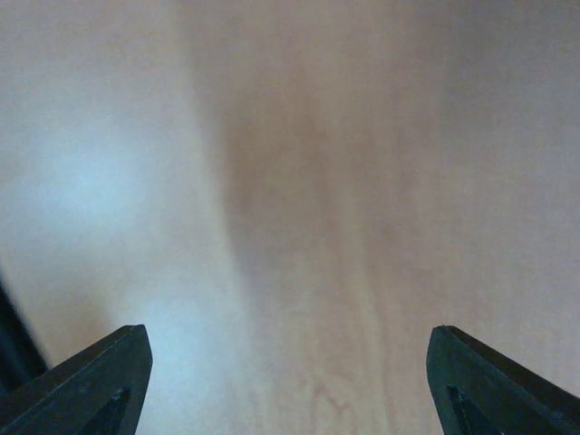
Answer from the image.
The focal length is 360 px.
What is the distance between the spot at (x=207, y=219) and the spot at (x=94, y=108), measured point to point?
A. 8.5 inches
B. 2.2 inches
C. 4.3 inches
B. 2.2 inches

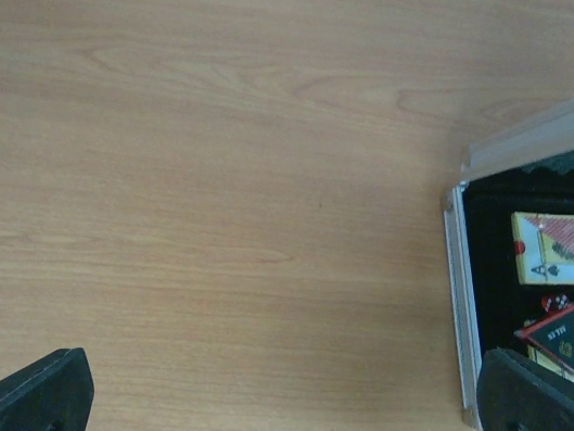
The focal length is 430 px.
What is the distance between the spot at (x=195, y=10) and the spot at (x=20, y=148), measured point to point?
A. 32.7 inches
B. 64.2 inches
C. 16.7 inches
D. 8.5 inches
D. 8.5 inches

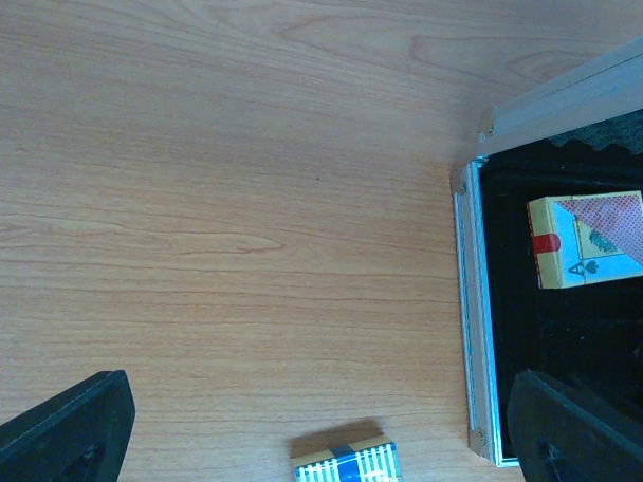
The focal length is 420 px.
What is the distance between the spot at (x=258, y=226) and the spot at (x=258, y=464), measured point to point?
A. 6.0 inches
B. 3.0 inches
A. 6.0 inches

